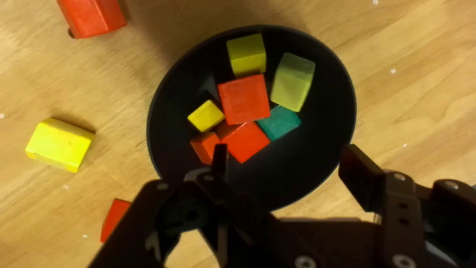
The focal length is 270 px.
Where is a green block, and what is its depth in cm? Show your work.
Pixel: (296, 68)
Edges: (283, 106), (301, 57)
Size in the image = sqrt((301 - 283)^2 + (106 - 57)^2) = 52 px
True size: about 4.2 cm
Depth = focal length * true size / size in the image = 270 * 4.2 / 52 = 21.8 cm
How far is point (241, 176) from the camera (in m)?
0.29
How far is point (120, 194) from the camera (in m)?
0.30
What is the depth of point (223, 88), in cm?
22.4
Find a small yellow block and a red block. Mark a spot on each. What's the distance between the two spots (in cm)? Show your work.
Small yellow block: pixel (60, 140), depth: about 22.7 cm
Red block: pixel (243, 94), depth: about 22.8 cm
Offset across the image: about 15.7 cm
Depth offset = 22.8 - 22.7 = 0.1 cm
Total distance = sqrt(offset across the image^2 + depth offset^2) = sqrt(15.7^2 + 0.1^2) = 15.7 cm
